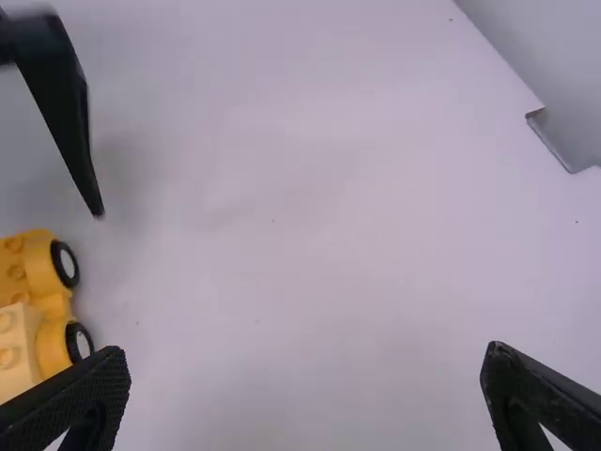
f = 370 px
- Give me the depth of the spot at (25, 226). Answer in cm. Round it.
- 22 cm
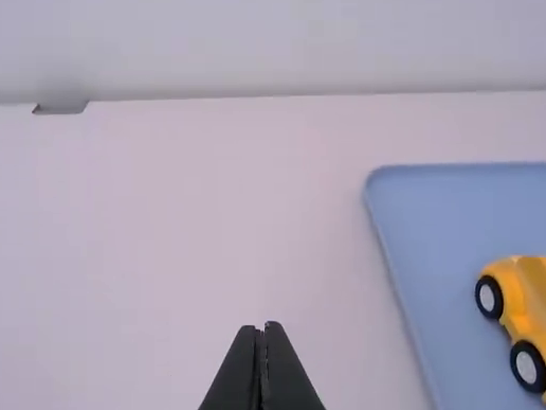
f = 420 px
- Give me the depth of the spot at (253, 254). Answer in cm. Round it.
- 34 cm
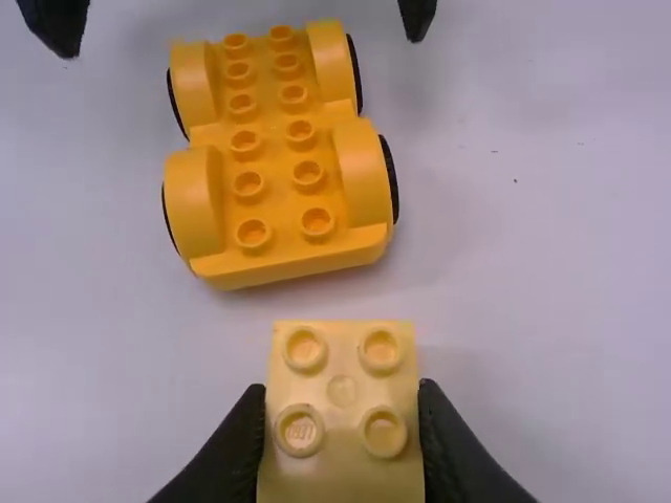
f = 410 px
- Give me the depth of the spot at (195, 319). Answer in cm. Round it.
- 12 cm
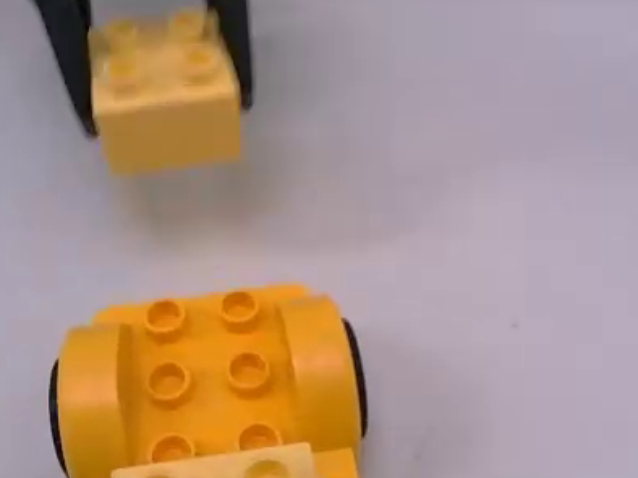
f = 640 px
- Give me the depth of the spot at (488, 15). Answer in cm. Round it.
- 27 cm
